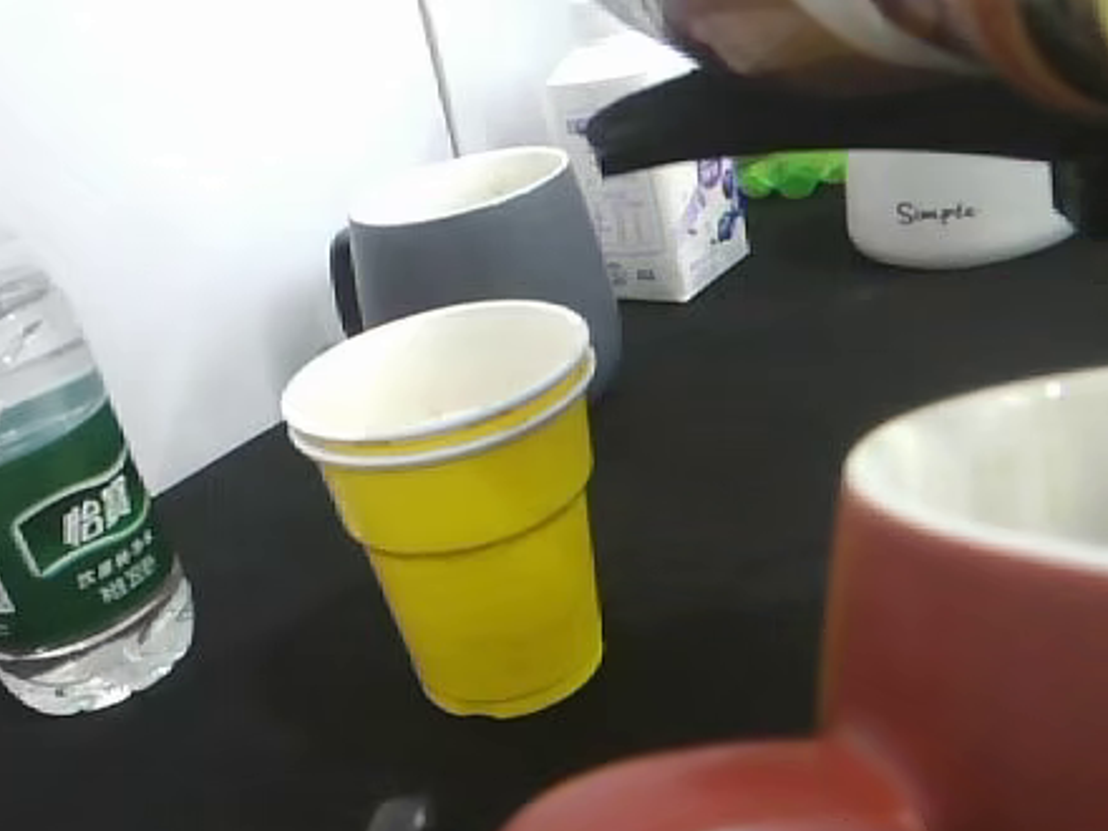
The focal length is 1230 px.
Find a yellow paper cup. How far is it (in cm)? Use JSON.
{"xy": [459, 502], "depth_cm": 26.6}
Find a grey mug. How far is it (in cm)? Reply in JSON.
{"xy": [484, 250], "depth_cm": 40.9}
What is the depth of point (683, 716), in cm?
28.0
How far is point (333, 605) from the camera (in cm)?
36.1
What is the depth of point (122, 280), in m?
0.448
